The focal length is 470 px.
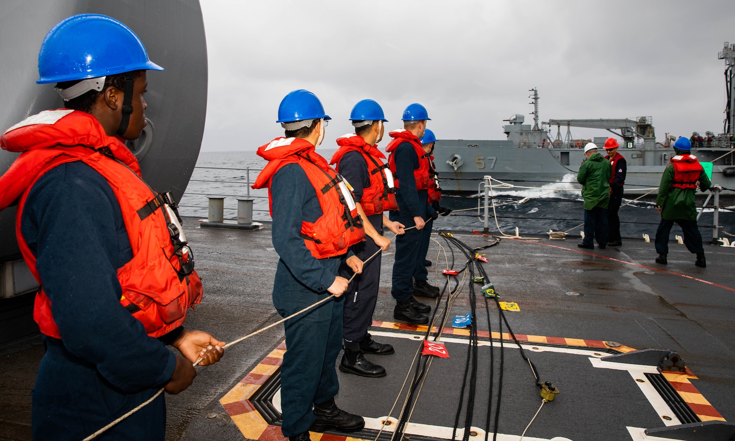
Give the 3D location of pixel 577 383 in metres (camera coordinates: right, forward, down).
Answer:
(1.48, 3.29, 1.15)

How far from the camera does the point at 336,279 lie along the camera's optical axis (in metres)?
2.37

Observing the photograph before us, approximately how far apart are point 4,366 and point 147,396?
8.36 feet

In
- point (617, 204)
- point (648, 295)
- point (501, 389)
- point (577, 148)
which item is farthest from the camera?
point (577, 148)

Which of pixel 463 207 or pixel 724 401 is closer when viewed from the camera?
pixel 724 401

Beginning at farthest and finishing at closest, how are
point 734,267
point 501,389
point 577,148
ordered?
1. point 577,148
2. point 734,267
3. point 501,389

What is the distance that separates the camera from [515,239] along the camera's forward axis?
9.20 m

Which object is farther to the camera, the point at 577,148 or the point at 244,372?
the point at 577,148

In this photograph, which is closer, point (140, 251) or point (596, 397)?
point (140, 251)

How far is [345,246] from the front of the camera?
2.58 m

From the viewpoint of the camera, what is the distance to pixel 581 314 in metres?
4.86

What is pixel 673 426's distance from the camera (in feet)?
8.57

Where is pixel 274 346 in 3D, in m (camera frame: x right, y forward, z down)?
(-0.77, 3.84, 1.04)

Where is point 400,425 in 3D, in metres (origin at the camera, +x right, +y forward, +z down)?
(0.20, 2.74, 1.20)

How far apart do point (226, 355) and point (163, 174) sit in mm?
1496

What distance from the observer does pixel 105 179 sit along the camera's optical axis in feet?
4.42

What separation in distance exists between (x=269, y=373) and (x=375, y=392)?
784 mm

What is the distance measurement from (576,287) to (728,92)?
37.3 metres

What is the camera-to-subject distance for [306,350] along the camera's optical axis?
2.43m

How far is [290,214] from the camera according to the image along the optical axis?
2299 mm

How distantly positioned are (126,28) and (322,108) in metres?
1.24

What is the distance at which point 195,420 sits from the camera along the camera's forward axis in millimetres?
2730

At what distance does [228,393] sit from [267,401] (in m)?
0.28
